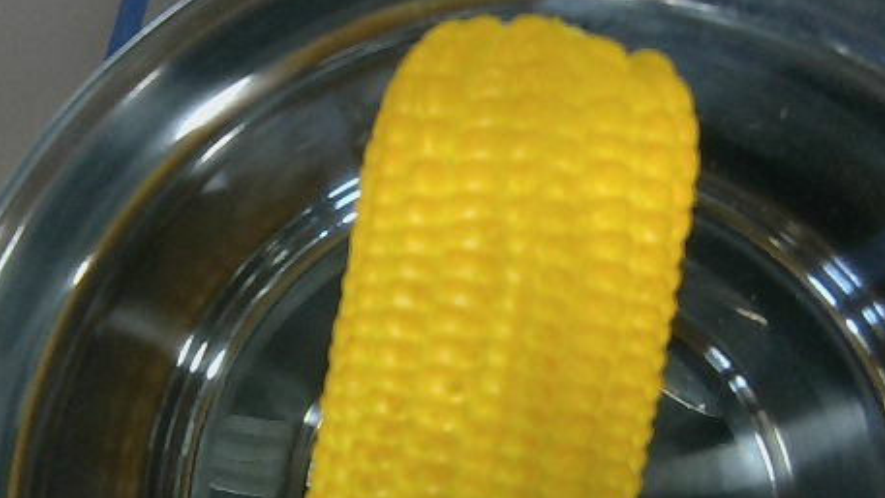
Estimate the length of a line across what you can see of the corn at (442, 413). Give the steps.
True size ≈ 4.6 cm
Edges: (325, 393), (645, 449)
Apparent size = sqrt((645 - 325)^2 + (449 - 393)^2) = 325 px
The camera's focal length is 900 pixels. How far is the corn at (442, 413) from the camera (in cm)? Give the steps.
Depth = focal length * true size / apparent size = 900 * 4.6 / 325 = 12.7 cm
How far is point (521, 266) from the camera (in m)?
0.12
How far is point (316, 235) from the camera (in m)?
0.22
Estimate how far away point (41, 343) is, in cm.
17.8
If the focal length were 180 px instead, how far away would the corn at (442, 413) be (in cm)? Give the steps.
Depth = focal length * true size / apparent size = 180 * 4.6 / 325 = 2.5 cm
